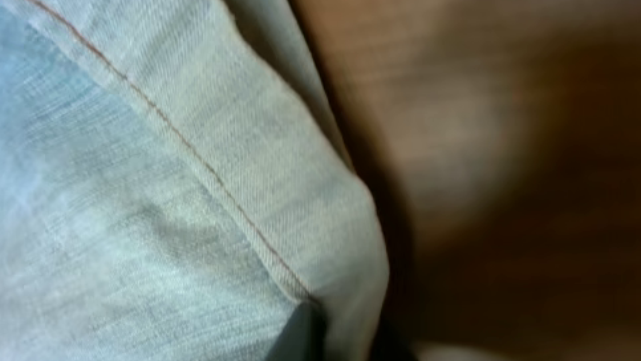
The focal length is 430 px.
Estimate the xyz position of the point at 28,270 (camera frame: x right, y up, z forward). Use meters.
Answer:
(-0.097, -0.030, 0.146)

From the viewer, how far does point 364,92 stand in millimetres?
93

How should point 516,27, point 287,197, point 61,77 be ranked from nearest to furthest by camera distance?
point 516,27, point 287,197, point 61,77

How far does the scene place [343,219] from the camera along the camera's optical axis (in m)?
0.095

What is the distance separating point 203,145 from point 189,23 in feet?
0.093

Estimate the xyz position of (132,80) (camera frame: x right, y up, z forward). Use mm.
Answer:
(-47, 25, 109)

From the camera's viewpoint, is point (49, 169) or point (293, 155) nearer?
point (293, 155)

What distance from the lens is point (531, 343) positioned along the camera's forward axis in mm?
89

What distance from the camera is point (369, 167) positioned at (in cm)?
9.6

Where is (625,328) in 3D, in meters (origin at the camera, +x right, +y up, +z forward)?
(0.059, -0.029, 0.081)

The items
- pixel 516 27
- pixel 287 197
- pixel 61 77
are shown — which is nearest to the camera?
pixel 516 27

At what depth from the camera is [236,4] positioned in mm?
98

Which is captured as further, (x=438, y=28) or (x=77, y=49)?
(x=77, y=49)

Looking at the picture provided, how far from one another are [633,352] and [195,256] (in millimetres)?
99

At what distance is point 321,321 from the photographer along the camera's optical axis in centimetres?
8.8

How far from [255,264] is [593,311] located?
0.241 feet

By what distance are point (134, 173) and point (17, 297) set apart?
7.8cm

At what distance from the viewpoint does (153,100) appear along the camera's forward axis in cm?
10.8

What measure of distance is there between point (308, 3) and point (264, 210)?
0.156 feet

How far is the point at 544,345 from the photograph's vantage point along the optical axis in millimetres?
88

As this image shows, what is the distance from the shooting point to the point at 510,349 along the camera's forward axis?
0.091 meters

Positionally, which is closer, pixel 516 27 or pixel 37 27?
pixel 516 27

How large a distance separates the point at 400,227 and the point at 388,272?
1.0 cm
